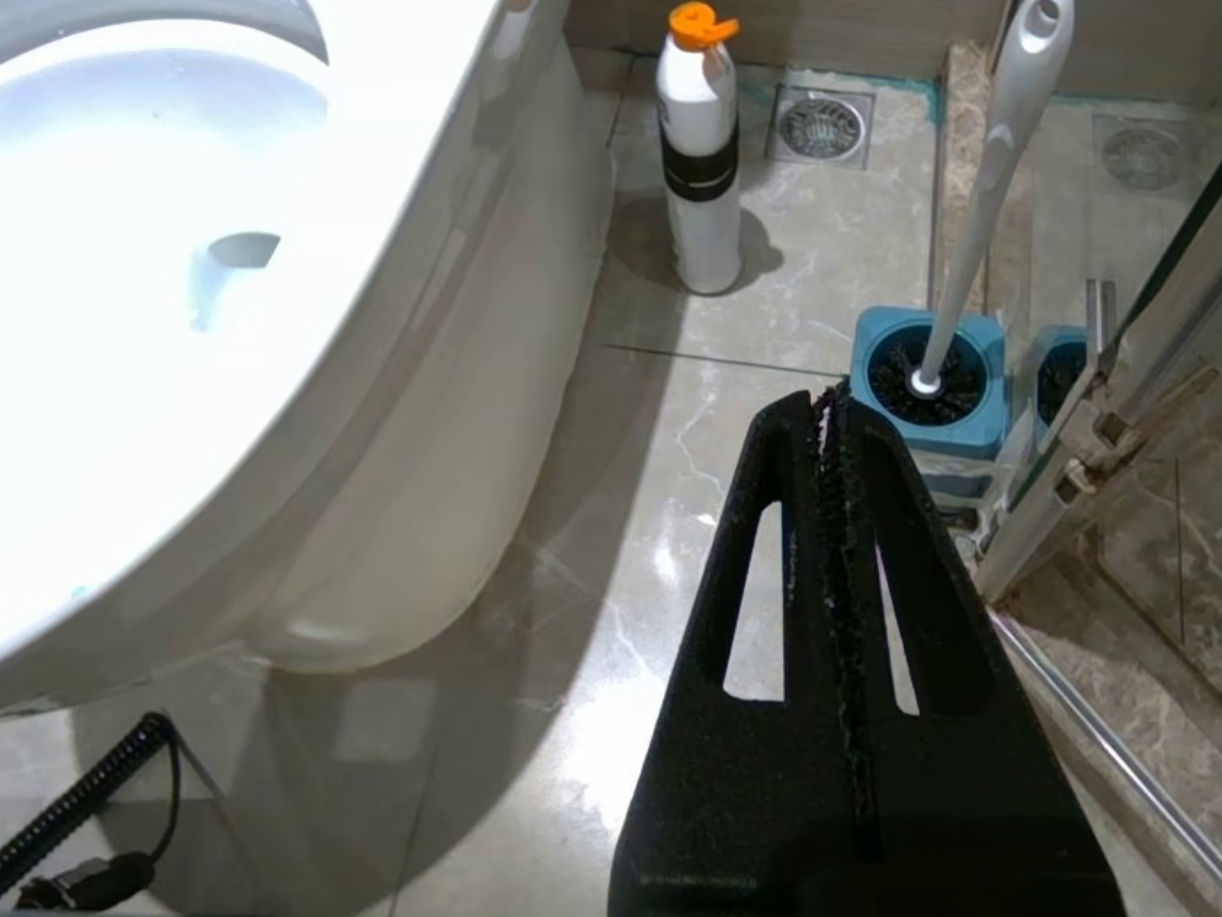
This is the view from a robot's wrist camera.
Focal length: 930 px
(1) Confirm or deny: the white bottle at pixel [699, 130] is wider than 0.083 metres. Answer yes or no.
Solution: No.
(2) Give the depth of the white bottle at pixel [699, 130] relative to the camera. Measure in metres. Roughly is fine.
Solution: 0.65
(3) I want to know how far the white bottle at pixel [699, 130] is from the orange cap at pixel [699, 31]. Measure in metres. Roughly is fine.
Solution: 0.07
